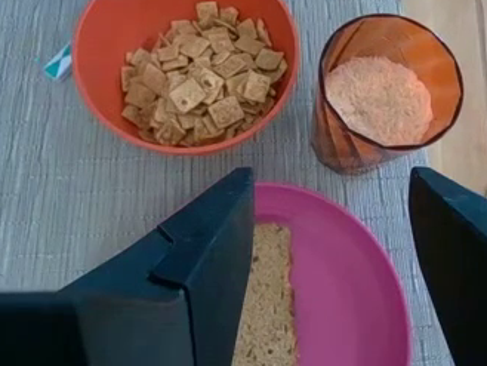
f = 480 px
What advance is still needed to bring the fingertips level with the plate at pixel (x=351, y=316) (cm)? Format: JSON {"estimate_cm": 17}
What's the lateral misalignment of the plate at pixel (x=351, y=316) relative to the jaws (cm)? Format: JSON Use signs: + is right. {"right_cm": 3}
